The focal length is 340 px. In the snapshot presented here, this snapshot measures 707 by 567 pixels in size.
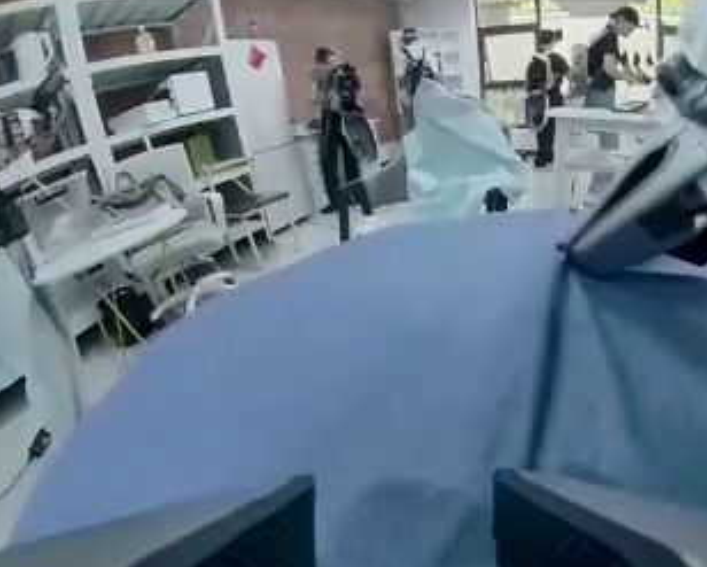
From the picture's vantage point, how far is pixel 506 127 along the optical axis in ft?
3.262

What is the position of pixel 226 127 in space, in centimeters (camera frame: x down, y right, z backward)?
(-113.5, -94.5, -245.3)

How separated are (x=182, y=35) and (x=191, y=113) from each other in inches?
39.50

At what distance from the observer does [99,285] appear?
1.750 m

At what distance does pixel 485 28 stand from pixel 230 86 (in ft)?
14.875

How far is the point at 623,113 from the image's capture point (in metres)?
1.127

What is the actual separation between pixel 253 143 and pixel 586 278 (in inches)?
109.48

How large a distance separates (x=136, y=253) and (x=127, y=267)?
81mm

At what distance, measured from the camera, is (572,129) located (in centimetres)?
116.4

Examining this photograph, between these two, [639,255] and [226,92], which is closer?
[639,255]

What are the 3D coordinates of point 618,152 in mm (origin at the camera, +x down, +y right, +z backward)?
(-651, 1206, -1301)

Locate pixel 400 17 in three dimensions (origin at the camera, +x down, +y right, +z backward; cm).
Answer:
(-429.9, 59.5, -490.1)

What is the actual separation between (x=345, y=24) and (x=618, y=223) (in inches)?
199.37

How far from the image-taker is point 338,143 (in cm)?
318.1

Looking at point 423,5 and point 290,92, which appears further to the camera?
point 423,5

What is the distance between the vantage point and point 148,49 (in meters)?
1.840

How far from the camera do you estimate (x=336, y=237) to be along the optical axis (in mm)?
2656

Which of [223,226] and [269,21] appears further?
[269,21]

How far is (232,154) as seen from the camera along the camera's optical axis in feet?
8.365

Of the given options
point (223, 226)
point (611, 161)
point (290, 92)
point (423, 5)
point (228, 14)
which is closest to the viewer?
point (611, 161)

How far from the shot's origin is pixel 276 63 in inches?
102.66

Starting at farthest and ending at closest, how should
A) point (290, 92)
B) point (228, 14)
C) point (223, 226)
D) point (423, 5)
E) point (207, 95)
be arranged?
point (423, 5)
point (290, 92)
point (228, 14)
point (207, 95)
point (223, 226)

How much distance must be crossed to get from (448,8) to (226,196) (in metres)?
4.640
